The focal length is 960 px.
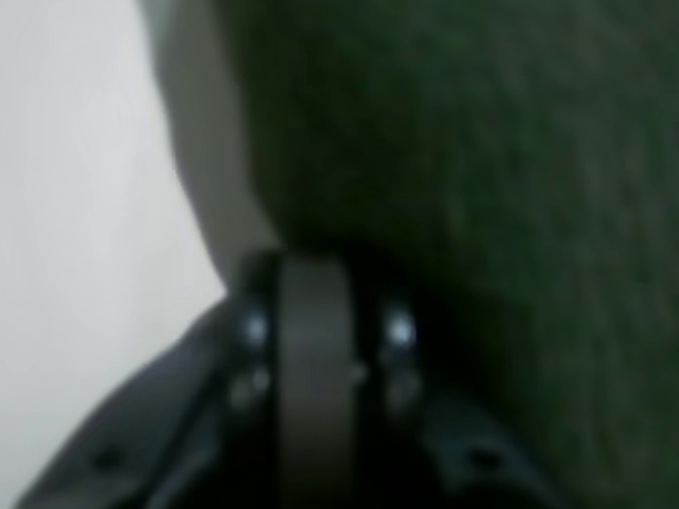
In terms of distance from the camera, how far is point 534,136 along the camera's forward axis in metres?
0.105

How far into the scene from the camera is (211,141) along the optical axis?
0.411ft

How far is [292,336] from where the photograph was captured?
98 millimetres

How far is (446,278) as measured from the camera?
103 mm

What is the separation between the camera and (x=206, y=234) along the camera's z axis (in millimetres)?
123

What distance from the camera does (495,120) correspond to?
0.104 m

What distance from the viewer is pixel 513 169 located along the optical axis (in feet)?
0.341

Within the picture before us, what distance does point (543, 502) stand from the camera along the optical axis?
0.265 ft

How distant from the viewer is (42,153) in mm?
120
